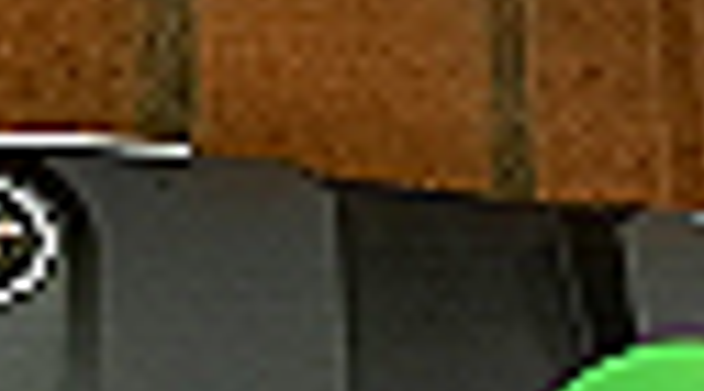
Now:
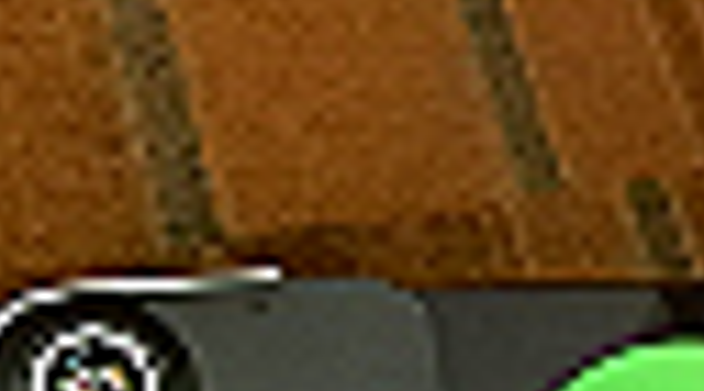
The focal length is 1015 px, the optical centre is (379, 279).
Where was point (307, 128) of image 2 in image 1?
[310, 60]
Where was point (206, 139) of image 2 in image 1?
[212, 42]
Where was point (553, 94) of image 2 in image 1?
[547, 100]
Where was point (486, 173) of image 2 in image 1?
[466, 153]
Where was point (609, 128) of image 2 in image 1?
[591, 143]
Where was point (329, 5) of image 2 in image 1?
out of view
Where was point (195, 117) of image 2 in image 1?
[207, 17]
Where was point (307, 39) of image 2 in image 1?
out of view
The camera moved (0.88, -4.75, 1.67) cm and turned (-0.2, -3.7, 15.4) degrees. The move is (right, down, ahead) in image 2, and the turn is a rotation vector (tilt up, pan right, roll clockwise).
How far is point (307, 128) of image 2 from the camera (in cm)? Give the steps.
In image 1: (310, 60)
Lens distortion: small
With the camera's turn undone = (310, 60) rotated by (0.2, 3.7, -15.4) degrees = (319, 75)
Parallax in y = 75 - 128 = -53 px
Pixels from centre = 75 - 279 = -204 px
Depth = (focal length * move down - pixels from centre * move ahead) / parallax = (1015 * (-4.75) - (-204) * 1.67) / (-53) = (-4821.25 - (-340.68)) / (-53) = -4480.57 / (-53) = 84.5 cm
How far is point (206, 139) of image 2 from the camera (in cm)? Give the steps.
In image 1: (212, 42)
Lens distortion: small
With the camera's turn undone = (212, 42) rotated by (0.2, 3.7, -15.4) degrees = (221, 84)
Parallax in y = 84 - 139 = -55 px
Pixels from centre = 84 - 279 = -195 px
Depth = (focal length * move down - pixels from centre * move ahead) / parallax = (1015 * (-4.75) - (-195) * 1.67) / (-55) = (-4821.25 - (-325.65)) / (-55) = -4495.6 / (-55) = 81.7 cm
